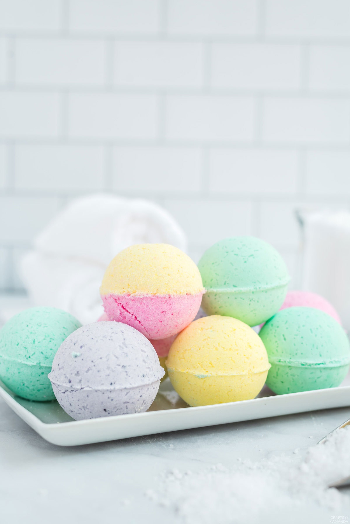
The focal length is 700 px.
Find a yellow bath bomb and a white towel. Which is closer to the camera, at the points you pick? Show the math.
Yellow bath bomb: pixel (217, 362), depth ≈ 43.4 cm
White towel: pixel (89, 250), depth ≈ 73.3 cm
Depths: 43.4 < 73.3
Answer: yellow bath bomb
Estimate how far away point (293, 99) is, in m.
1.012
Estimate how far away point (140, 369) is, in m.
0.409
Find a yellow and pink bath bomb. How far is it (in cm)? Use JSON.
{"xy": [152, 290], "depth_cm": 43.4}
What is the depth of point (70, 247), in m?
0.768
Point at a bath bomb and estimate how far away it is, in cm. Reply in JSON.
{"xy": [105, 371], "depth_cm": 40.1}
